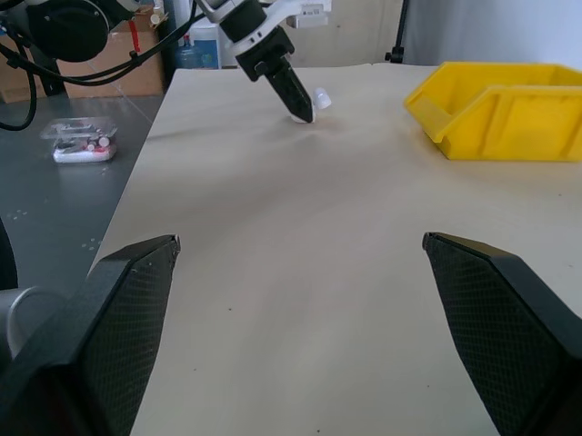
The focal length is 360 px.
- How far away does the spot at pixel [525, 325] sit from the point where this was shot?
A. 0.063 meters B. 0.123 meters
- A. 0.063 meters
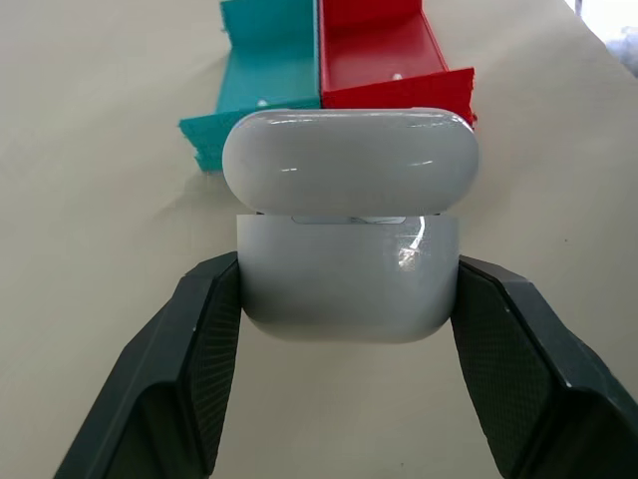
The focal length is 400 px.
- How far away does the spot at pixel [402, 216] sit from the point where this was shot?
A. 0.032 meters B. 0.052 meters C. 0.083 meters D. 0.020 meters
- C. 0.083 meters
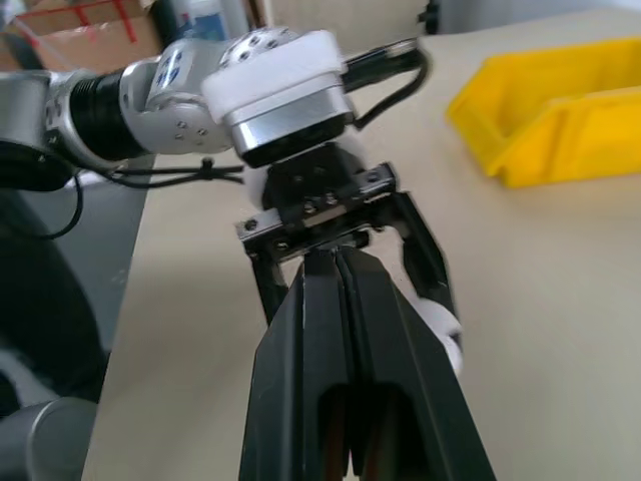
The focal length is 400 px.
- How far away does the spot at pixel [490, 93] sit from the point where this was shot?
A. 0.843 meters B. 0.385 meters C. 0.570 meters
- B. 0.385 meters
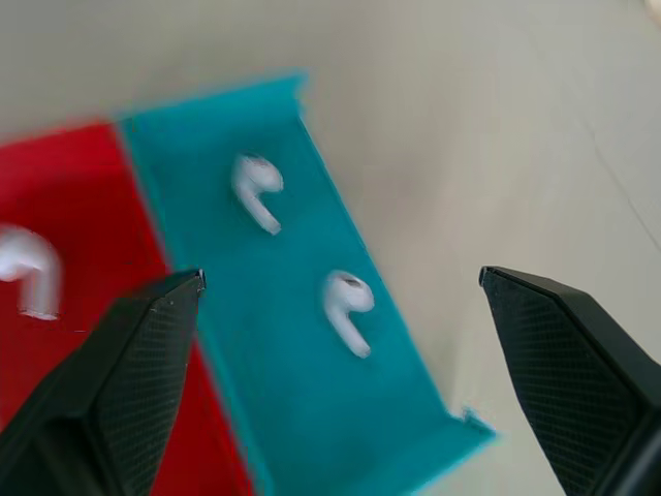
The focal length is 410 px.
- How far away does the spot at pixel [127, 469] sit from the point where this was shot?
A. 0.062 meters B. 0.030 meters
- A. 0.062 meters
